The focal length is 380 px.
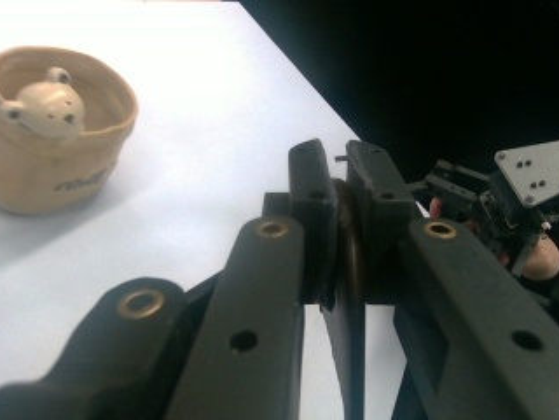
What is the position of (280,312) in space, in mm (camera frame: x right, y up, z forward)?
(0, -16, 59)

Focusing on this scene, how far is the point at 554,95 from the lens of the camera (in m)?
1.015

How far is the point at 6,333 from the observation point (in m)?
0.215

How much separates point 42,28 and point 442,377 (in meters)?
0.411

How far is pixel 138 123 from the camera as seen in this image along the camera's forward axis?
35.2 centimetres

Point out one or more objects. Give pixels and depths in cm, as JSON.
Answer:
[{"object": "pouch", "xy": [44, 149], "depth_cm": 21.1}, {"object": "comb", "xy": [346, 336], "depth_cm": 9.0}]

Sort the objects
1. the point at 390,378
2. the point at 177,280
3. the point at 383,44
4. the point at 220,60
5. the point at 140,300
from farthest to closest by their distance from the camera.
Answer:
the point at 383,44, the point at 220,60, the point at 390,378, the point at 177,280, the point at 140,300

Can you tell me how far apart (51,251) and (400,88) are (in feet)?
3.608

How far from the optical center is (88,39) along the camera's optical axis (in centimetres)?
37.1

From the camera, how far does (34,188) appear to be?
231mm

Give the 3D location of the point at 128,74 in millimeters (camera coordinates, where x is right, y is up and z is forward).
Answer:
(-145, 131, 377)

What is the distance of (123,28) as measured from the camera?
0.408m

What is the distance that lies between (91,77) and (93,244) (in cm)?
11.0

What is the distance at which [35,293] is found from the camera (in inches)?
9.19

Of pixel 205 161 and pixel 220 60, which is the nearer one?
pixel 205 161

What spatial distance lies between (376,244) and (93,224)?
0.798ft

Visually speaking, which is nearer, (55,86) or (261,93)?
(55,86)

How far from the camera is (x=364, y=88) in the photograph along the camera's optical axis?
1.175 metres
